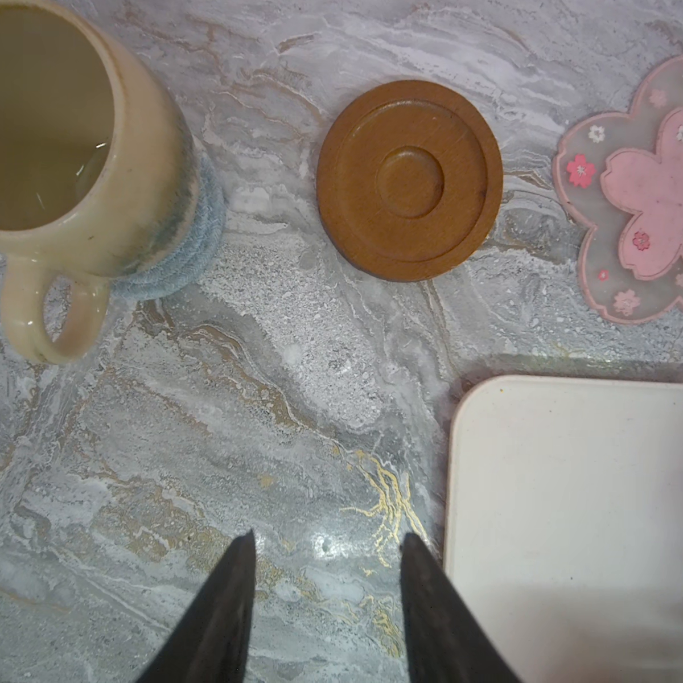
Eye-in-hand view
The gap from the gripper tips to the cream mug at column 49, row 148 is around 22.3 cm.
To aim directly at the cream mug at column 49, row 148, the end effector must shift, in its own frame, up.
